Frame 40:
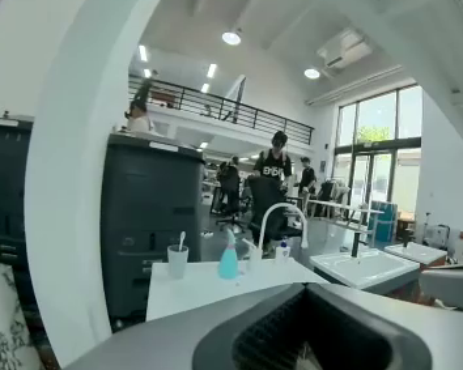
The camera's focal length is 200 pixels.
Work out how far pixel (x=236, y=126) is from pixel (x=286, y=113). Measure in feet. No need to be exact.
6 feet
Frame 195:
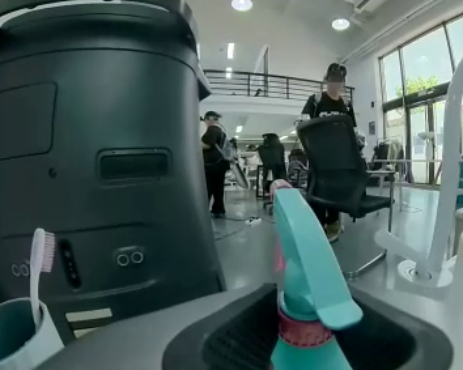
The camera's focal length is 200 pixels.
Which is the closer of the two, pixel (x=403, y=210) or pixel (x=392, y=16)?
pixel (x=403, y=210)
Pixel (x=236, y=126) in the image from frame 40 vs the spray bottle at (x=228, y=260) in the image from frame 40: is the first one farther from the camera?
yep
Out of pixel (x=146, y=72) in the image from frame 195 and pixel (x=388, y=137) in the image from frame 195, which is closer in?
pixel (x=146, y=72) in the image from frame 195
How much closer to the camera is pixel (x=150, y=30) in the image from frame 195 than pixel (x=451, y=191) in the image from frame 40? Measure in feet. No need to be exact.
7 feet
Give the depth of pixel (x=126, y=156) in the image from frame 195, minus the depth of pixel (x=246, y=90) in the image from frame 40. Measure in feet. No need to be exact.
-18 feet
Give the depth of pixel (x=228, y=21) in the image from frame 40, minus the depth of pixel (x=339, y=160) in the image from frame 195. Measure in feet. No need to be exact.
13 feet
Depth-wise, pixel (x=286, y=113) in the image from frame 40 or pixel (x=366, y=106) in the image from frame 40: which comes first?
pixel (x=366, y=106) in the image from frame 40
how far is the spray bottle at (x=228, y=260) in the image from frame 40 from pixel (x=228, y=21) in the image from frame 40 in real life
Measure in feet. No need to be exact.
21 feet
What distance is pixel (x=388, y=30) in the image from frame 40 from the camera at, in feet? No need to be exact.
3 feet
